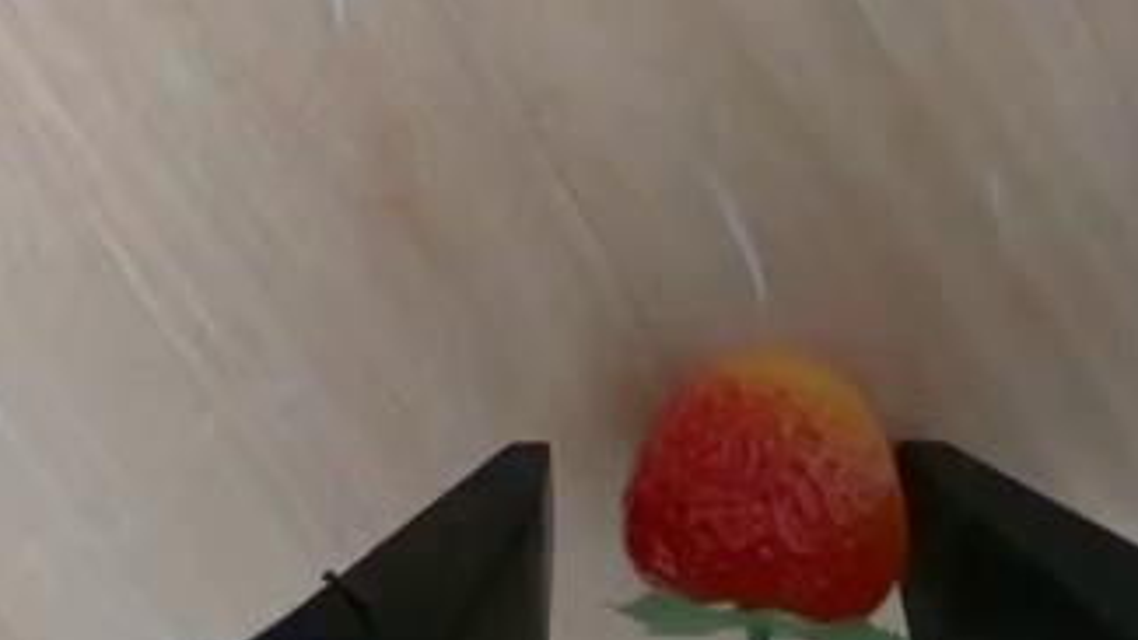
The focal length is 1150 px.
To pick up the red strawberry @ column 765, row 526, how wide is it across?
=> The true width of the red strawberry @ column 765, row 526 is 0.024 m.
